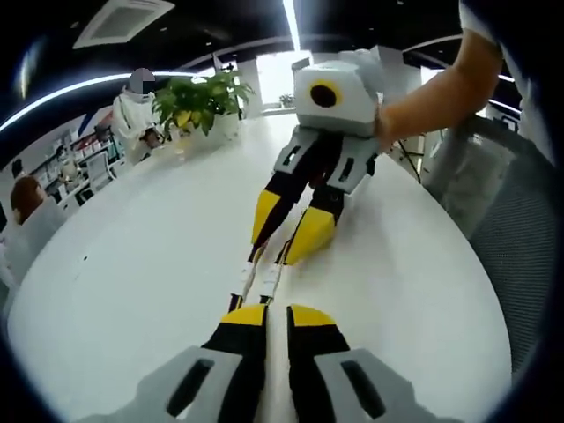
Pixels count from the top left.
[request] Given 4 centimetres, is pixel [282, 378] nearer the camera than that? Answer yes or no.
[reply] No
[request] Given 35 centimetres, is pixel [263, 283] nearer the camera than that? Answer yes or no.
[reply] Yes
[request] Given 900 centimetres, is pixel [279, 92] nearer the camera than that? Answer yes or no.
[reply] Yes
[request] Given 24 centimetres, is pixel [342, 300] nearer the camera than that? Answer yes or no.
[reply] Yes
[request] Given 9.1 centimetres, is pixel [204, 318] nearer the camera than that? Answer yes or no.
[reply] No
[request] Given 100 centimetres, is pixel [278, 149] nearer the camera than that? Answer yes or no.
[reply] Yes
